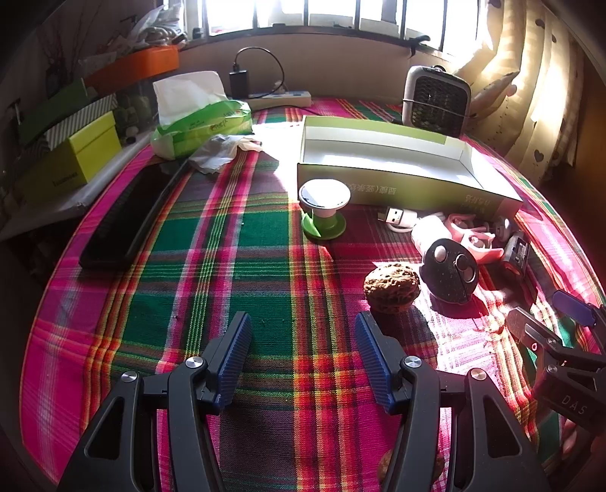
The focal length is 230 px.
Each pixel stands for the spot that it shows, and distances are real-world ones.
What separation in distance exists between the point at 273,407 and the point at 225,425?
0.086 feet

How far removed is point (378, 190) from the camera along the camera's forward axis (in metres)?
0.175

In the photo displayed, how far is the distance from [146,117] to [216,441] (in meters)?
0.638

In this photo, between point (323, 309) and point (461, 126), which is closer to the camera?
point (323, 309)

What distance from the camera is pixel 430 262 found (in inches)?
5.17

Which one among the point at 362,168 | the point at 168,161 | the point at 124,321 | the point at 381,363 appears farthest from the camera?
the point at 168,161

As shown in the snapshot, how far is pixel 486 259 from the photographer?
146mm

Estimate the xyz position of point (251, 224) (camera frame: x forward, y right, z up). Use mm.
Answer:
(177, -40, 26)

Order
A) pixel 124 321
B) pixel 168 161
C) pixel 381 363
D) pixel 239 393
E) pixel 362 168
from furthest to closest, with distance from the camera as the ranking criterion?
pixel 168 161 > pixel 362 168 > pixel 124 321 > pixel 239 393 > pixel 381 363

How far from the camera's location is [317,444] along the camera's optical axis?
8.3 centimetres

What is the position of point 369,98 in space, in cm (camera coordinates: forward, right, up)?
(54.2, 19.5, 46.1)

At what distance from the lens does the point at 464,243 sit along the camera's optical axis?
0.146 metres

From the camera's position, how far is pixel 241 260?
0.507 ft

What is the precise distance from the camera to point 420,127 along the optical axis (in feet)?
1.031

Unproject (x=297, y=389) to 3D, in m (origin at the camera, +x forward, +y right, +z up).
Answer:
(0.102, -0.002, -0.065)

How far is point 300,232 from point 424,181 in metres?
0.109

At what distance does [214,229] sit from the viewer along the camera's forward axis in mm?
175

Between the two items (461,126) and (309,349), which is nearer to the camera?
(309,349)

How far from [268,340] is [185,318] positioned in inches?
2.11

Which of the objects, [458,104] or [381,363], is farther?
[458,104]

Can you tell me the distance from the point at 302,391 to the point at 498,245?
21.5 centimetres

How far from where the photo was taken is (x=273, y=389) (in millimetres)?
102

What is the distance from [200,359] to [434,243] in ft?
0.477
